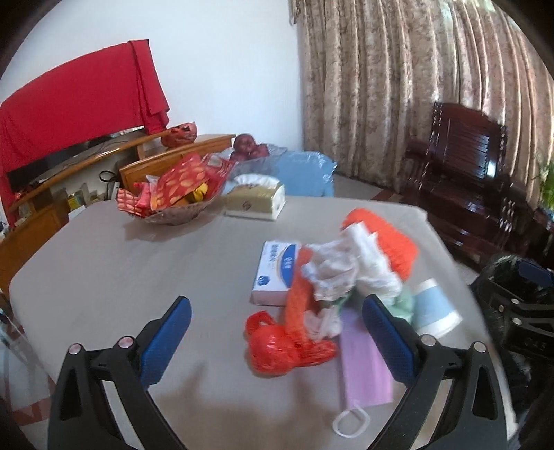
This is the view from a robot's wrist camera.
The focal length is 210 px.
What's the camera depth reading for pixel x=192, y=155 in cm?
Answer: Maybe 48.8 cm.
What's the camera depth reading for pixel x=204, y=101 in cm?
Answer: Maybe 144.6 cm.
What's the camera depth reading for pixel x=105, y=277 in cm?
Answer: Maybe 31.0 cm.
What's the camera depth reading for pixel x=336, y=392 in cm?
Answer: Maybe 16.5 cm.
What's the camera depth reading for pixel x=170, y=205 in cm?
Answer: Maybe 37.7 cm.
